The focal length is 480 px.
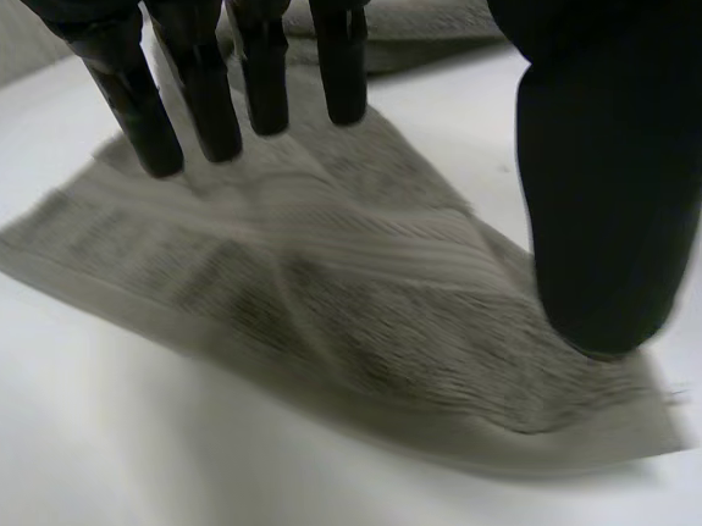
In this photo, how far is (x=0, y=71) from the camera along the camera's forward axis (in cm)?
62.6

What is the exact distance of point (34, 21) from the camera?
634 millimetres

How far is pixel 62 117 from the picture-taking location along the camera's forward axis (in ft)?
1.67

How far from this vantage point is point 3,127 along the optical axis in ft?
1.72

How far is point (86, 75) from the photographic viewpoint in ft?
1.97
